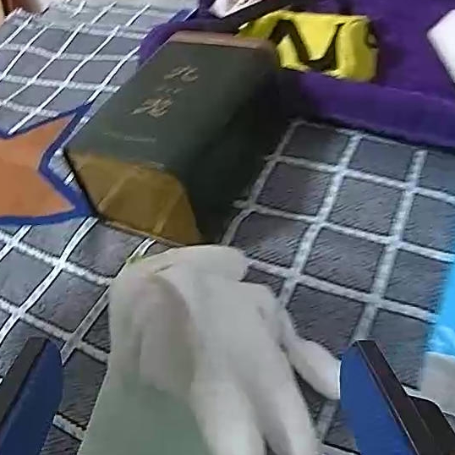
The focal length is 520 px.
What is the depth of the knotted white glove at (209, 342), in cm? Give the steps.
Real span ≈ 9.7 cm
Edges: (123, 269), (314, 430)
Span in the image = √((314 - 123)² + (430 - 269)²) = 250 px
Depth = focal length × real span / span in the image = 520 × 9.7 / 250 = 20.2 cm
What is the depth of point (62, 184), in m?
0.343
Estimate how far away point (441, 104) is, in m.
0.272
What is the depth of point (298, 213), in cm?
28.8
